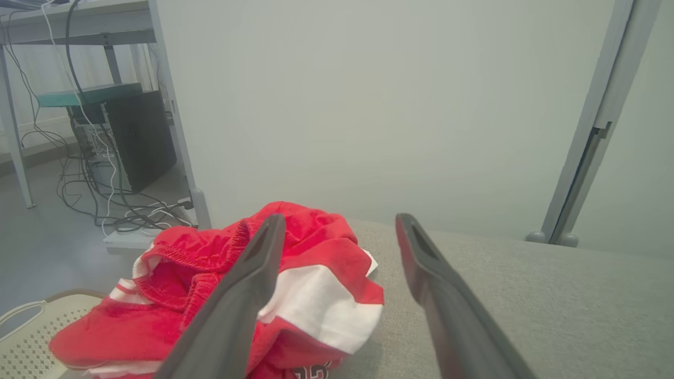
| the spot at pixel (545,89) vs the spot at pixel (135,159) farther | The spot at pixel (135,159). |
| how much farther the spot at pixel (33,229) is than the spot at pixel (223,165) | 34.7 cm. |
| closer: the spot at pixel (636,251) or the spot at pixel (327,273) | The spot at pixel (327,273). |
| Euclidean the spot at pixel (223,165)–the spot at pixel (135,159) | 92.4 cm. |
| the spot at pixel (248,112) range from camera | 71.6 cm. |
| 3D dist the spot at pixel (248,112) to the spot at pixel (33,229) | 120.9 cm. |
